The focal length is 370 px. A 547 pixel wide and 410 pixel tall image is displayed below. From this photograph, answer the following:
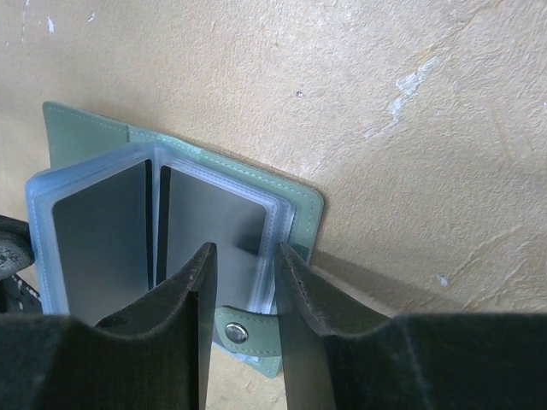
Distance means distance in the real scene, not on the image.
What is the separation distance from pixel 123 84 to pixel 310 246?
0.119m

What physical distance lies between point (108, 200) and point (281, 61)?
0.285 ft

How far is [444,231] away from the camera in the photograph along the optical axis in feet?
0.399

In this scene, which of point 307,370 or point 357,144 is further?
point 357,144

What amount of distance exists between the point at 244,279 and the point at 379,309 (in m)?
0.057

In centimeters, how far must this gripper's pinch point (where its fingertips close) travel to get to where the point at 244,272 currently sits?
1.7

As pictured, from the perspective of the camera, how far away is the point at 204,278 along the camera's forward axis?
10.3 centimetres

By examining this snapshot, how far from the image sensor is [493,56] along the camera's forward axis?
101mm

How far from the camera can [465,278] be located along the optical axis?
0.403 feet

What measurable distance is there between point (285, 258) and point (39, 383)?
9.5cm

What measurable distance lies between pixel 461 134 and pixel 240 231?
0.087 meters

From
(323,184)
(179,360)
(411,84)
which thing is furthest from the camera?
(323,184)

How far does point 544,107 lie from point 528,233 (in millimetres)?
35

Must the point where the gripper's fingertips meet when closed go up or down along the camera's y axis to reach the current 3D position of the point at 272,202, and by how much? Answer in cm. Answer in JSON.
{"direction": "up", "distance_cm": 1.9}

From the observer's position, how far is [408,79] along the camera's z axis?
0.369 ft

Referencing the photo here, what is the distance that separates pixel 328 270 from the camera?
0.149 m

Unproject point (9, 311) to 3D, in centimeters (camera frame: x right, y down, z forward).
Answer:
(-27.8, 11.2, 36.8)

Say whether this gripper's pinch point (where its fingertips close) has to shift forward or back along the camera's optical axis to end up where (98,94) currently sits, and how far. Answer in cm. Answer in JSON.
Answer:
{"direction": "forward", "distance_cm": 3.9}

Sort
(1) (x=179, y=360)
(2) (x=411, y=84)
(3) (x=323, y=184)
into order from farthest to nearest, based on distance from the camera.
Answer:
(3) (x=323, y=184), (2) (x=411, y=84), (1) (x=179, y=360)

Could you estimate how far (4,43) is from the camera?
220 mm

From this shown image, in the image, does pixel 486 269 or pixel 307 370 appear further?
pixel 486 269

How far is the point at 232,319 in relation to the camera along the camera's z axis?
0.142 m

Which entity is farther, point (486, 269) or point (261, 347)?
point (261, 347)

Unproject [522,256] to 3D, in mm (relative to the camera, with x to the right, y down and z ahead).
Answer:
(73, 15, 112)

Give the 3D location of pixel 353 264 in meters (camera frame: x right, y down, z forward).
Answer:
(0.030, 0.023, 0.142)

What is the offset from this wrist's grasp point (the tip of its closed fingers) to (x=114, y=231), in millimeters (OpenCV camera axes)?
(-58, -6, 9)

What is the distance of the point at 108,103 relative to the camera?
18.6cm
